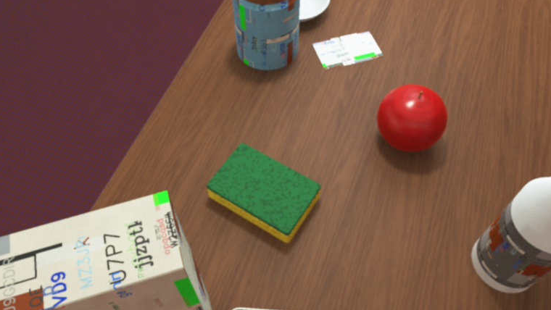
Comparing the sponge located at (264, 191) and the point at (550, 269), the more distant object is the sponge located at (264, 191).
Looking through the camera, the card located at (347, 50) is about sixty-six centimetres away.
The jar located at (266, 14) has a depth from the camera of fifty-six centimetres.
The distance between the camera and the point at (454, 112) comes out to sixty centimetres.
